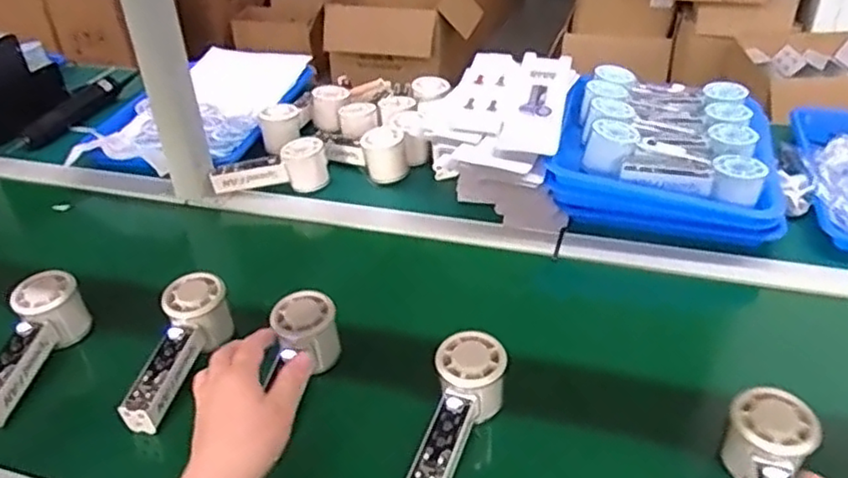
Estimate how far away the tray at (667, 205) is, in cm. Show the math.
Edge pixels: (545, 162), (783, 197)
Actual span ≈ 30.1 cm
Span in the image = √((783 − 545)² + (197 − 162)²) = 241 px
Focal length ≈ 670 px
Depth = focal length × actual span / span in the image = 670 × 30.1 / 241 = 83.7 cm
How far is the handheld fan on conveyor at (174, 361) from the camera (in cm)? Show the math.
Edge pixels: (212, 273), (149, 434)
Actual span ≈ 15.8 cm
Span in the image = √((212 − 149)² + (434 − 273)²) = 173 px
Depth = focal length × actual span / span in the image = 670 × 15.8 / 173 = 61.2 cm
